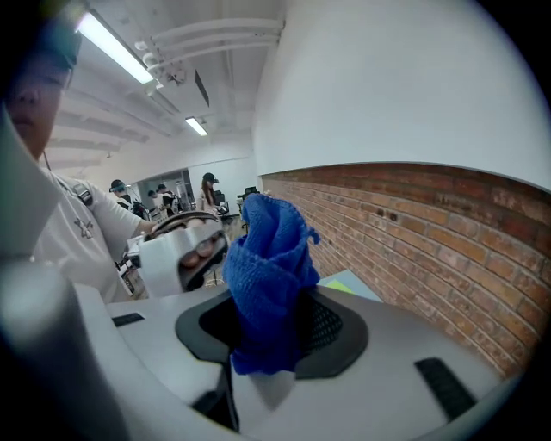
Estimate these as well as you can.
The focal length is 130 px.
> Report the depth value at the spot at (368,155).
Around 38.0 cm
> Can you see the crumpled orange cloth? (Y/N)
N
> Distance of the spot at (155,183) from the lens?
Around 361.0 cm
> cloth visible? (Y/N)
Y
